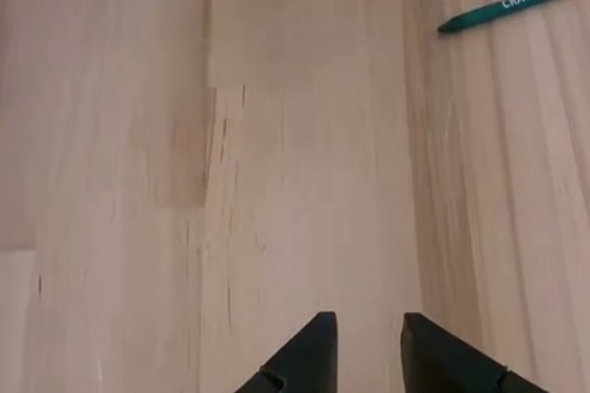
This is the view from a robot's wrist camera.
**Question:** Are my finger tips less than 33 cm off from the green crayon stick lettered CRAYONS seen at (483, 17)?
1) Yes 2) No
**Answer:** 1) Yes

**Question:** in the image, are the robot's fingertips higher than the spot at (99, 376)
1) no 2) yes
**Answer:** 2) yes

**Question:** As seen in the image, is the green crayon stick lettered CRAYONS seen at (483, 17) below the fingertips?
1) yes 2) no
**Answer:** 2) no

